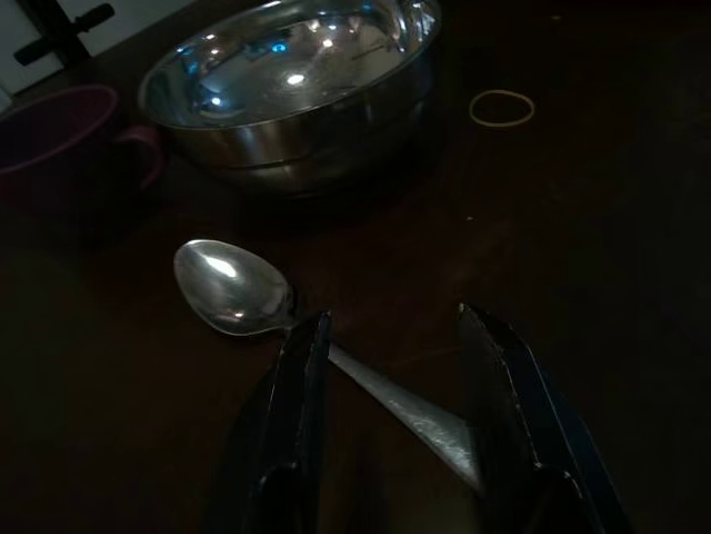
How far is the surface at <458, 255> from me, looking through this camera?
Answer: 21.9 centimetres.
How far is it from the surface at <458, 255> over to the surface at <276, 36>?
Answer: 20.0 centimetres.
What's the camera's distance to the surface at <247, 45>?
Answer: 30.5 centimetres.
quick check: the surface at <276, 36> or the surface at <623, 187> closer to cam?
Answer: The surface at <623, 187>.
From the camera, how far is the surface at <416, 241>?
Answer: 23.2 centimetres.
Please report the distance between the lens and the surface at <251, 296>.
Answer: 21.1 centimetres.
